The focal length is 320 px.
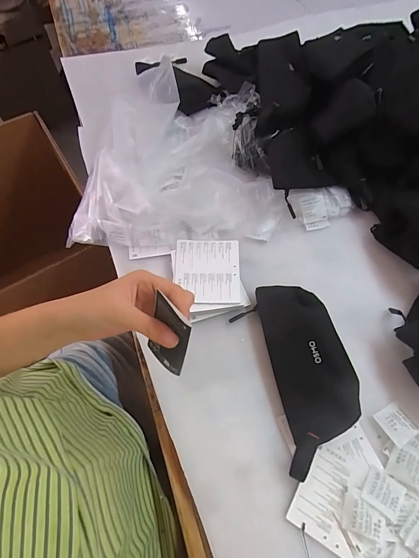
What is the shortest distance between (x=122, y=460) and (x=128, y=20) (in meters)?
0.933

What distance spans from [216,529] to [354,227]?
17.27 inches

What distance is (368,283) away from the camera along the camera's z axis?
456 mm

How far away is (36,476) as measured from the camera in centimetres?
24.6

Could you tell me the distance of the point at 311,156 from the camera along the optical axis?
498 mm

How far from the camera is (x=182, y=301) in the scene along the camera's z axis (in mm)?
303

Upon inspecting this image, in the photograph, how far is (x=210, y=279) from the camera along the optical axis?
0.441 meters

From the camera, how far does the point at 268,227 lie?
48.4 centimetres

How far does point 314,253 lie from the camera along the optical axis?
47.9 cm

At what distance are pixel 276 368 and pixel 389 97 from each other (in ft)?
1.461

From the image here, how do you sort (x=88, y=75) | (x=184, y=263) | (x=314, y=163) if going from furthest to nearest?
1. (x=88, y=75)
2. (x=314, y=163)
3. (x=184, y=263)

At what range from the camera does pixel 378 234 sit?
0.465 metres

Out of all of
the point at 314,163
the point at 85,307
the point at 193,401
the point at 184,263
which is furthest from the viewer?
the point at 314,163

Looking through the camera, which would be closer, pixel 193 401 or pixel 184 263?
pixel 193 401

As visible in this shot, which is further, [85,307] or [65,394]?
[65,394]

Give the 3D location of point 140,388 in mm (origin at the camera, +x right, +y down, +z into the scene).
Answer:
(-102, 163, 471)

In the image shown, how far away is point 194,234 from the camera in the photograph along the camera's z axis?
1.588ft

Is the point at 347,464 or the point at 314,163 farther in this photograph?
the point at 314,163

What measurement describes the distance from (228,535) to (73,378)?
0.255 metres

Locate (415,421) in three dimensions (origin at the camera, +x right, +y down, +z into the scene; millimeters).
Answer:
(244, 169, 376)

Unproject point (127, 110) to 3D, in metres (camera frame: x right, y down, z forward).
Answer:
(-0.140, -0.290, 0.543)

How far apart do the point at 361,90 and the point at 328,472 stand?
1.661 feet

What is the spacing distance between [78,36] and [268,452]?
37.12 inches
